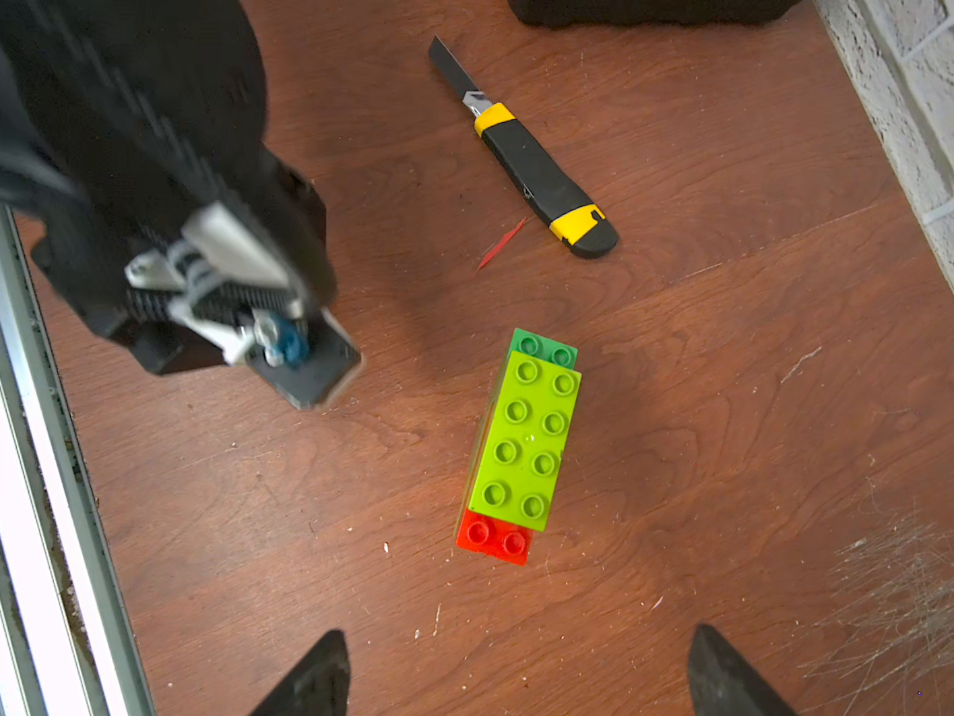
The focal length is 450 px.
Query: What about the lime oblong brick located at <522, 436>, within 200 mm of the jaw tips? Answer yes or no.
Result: Yes
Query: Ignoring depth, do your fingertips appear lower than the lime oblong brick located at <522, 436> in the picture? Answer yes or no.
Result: Yes
